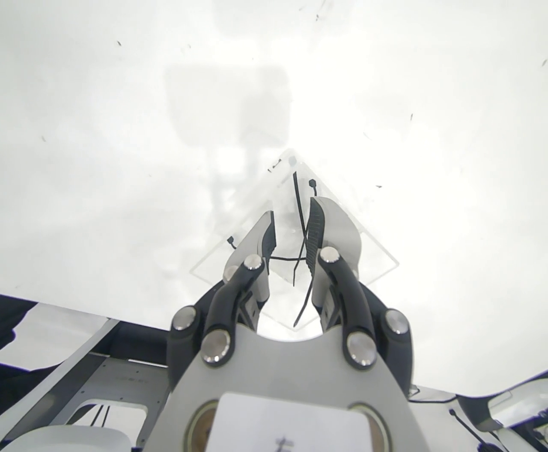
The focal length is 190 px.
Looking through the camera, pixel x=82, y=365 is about 18.0 in away.
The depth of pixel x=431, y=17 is 3.9 in.
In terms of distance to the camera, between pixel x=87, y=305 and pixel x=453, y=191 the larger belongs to pixel x=87, y=305.
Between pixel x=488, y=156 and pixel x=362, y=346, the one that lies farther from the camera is pixel x=488, y=156.
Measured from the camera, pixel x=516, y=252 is 7.0 in away.
